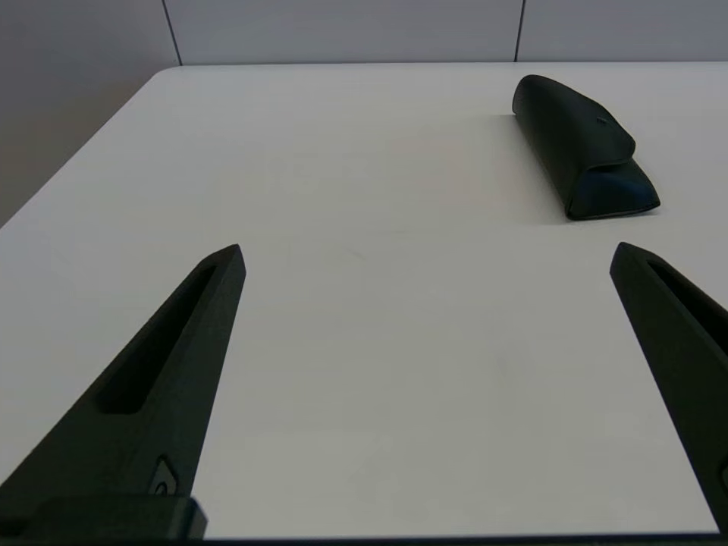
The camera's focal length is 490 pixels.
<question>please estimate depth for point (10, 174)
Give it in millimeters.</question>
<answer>It's about 739 mm away.</answer>
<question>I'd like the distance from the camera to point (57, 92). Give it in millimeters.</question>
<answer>650 mm from the camera.</answer>
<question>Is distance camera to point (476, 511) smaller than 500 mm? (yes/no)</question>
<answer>Yes</answer>
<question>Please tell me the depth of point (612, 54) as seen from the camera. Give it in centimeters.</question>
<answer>Roughly 57 cm from the viewpoint.</answer>
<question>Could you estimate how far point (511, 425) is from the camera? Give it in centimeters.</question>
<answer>It's 22 cm away.</answer>
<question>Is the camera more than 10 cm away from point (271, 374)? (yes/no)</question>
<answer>Yes</answer>
